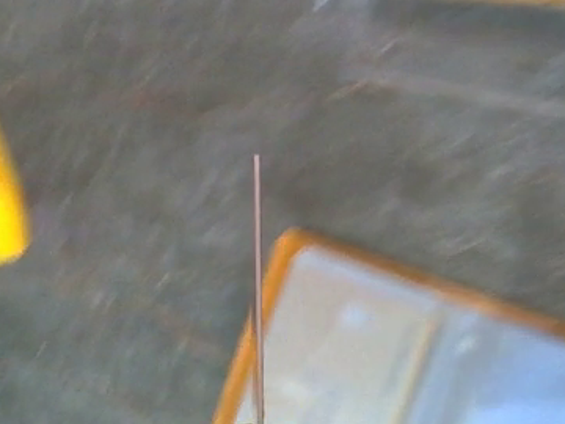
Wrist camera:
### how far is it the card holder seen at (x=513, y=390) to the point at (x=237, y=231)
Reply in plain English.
Measured in 3D, the distance from the card holder seen at (x=513, y=390) to the point at (x=237, y=231) is 12.4cm.

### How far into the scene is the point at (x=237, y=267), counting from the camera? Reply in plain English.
Seen from the camera, the point at (x=237, y=267) lies at a depth of 25.7cm.

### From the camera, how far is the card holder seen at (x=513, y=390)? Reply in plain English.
The z-distance from the camera to the card holder seen at (x=513, y=390) is 19.0cm.

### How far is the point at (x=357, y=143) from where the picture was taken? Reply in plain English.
The point at (x=357, y=143) appears at a camera distance of 24.4cm.

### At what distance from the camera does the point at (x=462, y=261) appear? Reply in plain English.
From where the picture was taken, the point at (x=462, y=261) is about 21.3cm away.

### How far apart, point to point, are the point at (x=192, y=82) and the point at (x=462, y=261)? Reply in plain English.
The distance of the point at (x=192, y=82) from the point at (x=462, y=261) is about 15.5cm.

